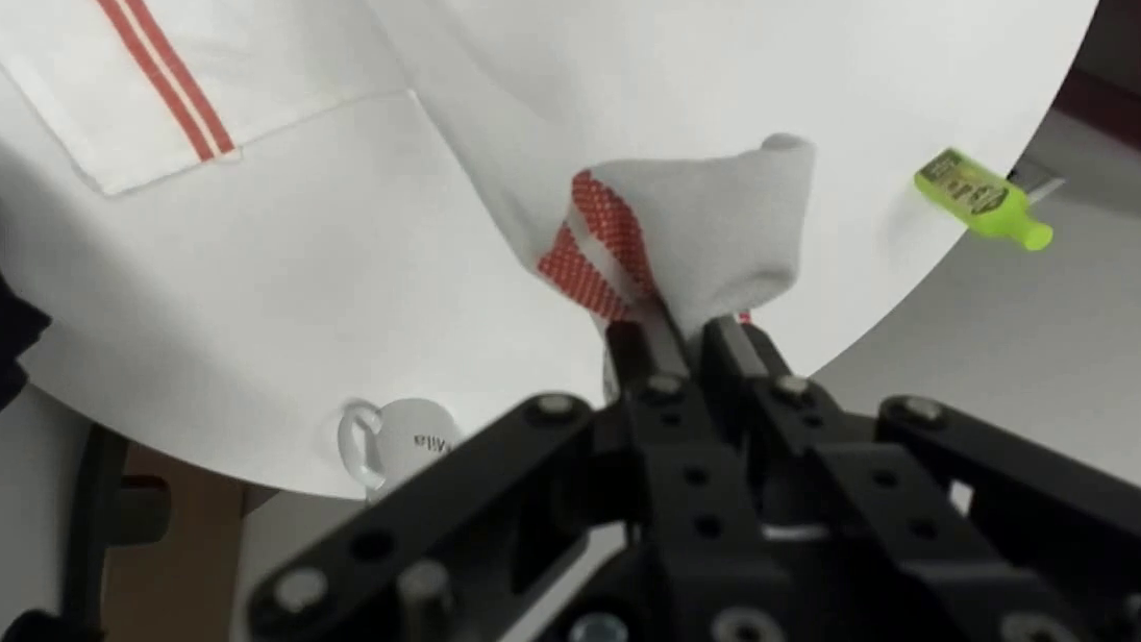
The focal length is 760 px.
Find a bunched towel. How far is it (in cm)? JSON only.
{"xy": [730, 215], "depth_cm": 16.7}
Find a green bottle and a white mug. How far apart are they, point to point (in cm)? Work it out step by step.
Green bottle: pixel (980, 194), depth ≈ 61.1 cm
White mug: pixel (407, 438), depth ≈ 65.6 cm
Gap across the image ≈ 50.8 cm
Depth gap = 65.6 - 61.1 = 4.5 cm
Distance = √(gap across the image² + depth gap²) = √(50.8² + 4.5²) = 51.0 cm
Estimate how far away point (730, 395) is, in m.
0.137
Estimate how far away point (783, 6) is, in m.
0.543
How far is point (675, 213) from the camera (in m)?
0.169
